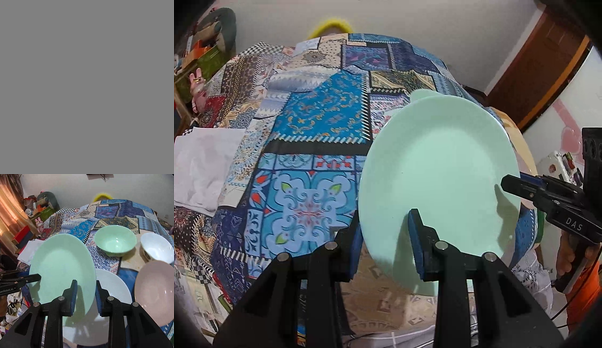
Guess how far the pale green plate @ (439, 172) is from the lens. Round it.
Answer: Approximately 14 cm.
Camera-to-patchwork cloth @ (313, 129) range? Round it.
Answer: That's 26 cm.
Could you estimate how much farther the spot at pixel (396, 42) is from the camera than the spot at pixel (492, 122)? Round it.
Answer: 43 cm more distance.
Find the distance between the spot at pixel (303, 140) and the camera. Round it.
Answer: The depth is 24 cm.
